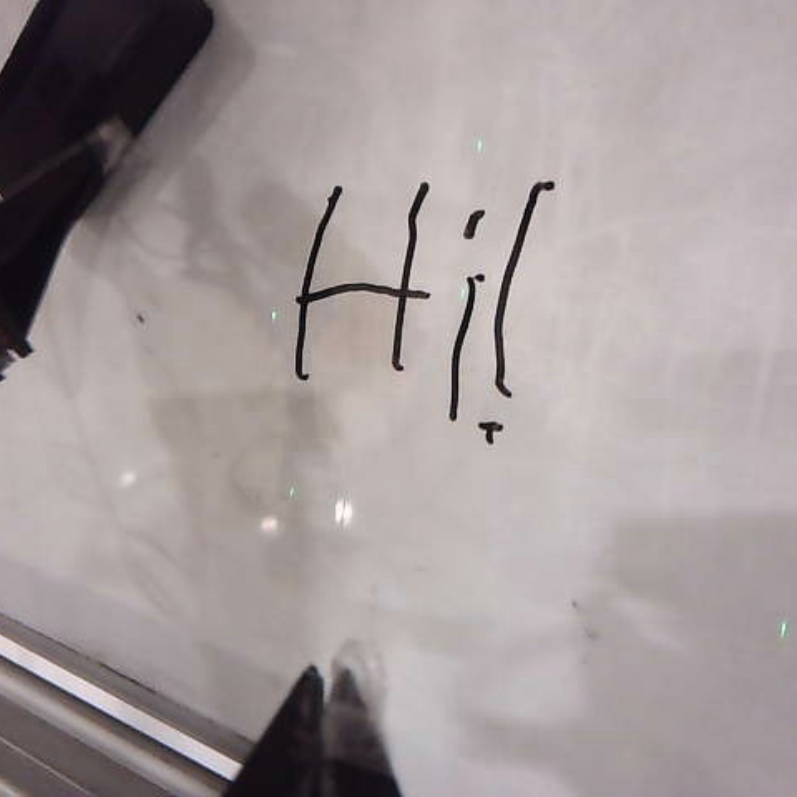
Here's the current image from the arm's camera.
Operator: If you read the photo like a line of English text, does the eraser seen at (98, 75) come after or before the middle?
Robot: before
Operator: If the camera had to face the whiteboard seen at (676, 498) squarely, which way would it rotate, right or left?
Robot: right
